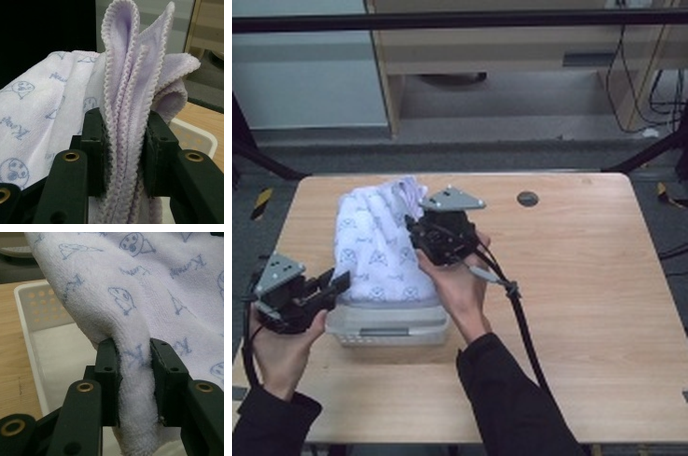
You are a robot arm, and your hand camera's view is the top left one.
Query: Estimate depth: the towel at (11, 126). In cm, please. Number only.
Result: 14.5
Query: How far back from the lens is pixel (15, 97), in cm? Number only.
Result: 16.1
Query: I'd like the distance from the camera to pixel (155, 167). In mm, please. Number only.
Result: 75
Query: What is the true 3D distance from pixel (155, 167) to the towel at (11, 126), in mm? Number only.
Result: 115
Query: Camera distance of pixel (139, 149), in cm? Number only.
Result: 8.4
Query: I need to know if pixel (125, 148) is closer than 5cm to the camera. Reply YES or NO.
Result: NO
